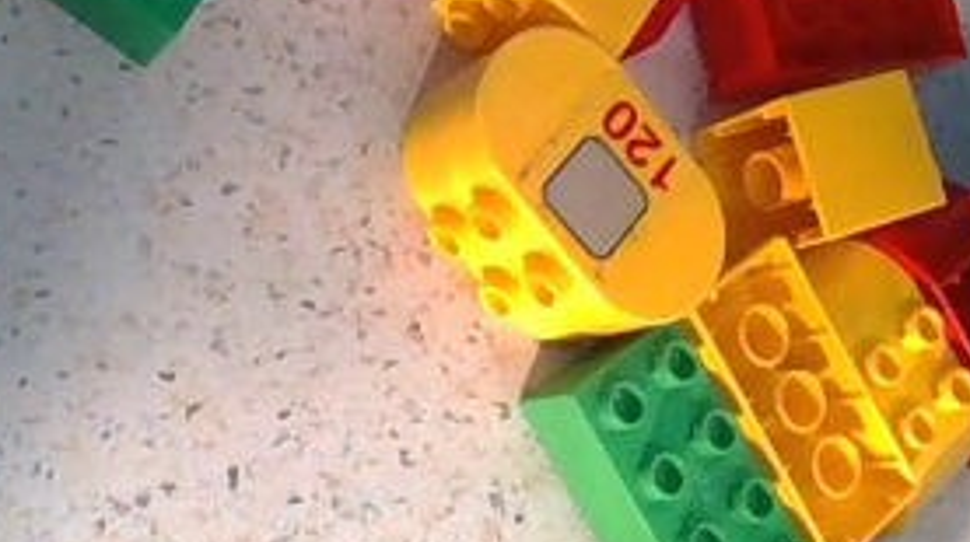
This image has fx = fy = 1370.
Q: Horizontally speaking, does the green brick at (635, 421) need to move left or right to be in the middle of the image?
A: left
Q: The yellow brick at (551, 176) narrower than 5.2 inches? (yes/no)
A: yes
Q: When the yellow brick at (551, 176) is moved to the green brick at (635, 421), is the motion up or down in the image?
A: down
